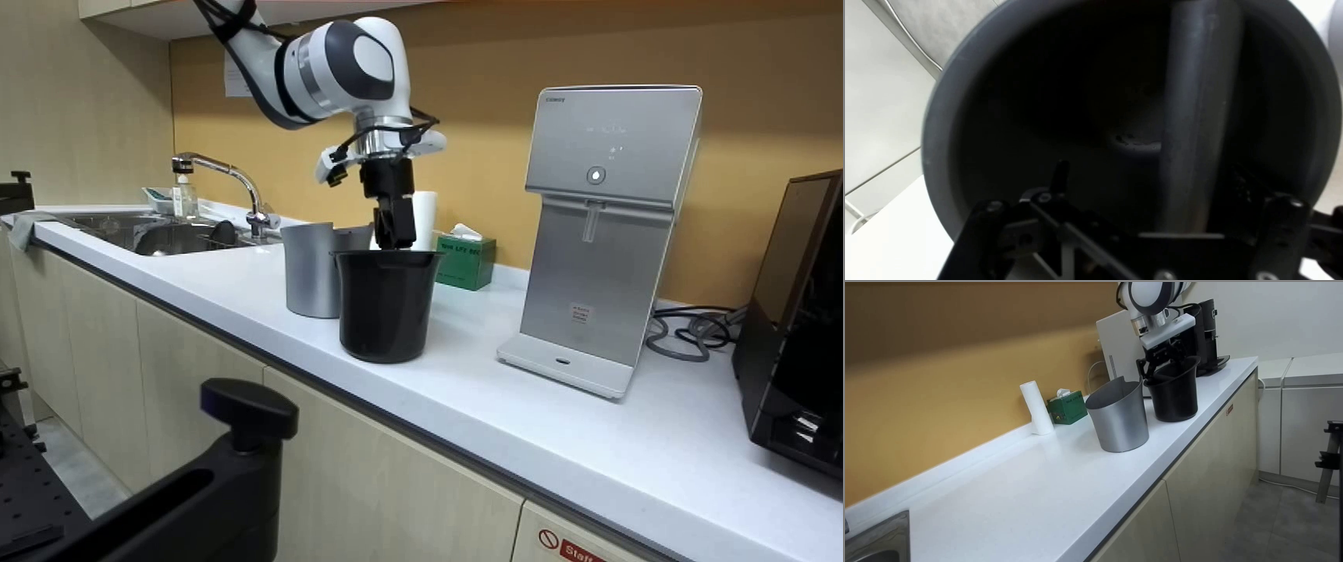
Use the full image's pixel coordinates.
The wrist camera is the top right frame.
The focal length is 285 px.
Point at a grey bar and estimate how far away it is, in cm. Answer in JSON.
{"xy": [1197, 117], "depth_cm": 11.3}
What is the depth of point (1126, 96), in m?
0.251
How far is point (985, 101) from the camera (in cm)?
11.8
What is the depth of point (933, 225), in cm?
40.6
